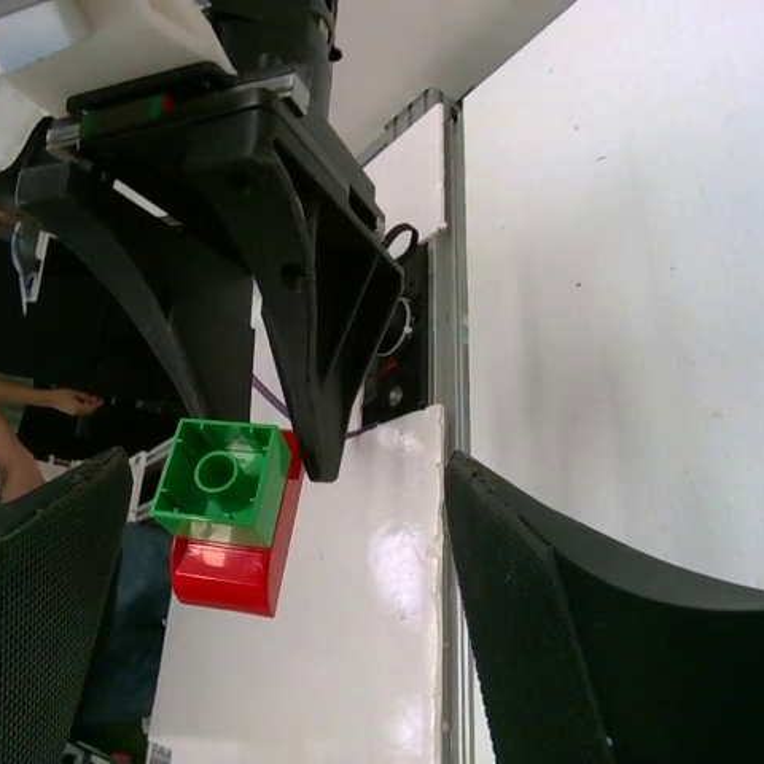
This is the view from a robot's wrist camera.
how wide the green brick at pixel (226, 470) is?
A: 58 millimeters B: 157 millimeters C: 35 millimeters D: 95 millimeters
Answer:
C
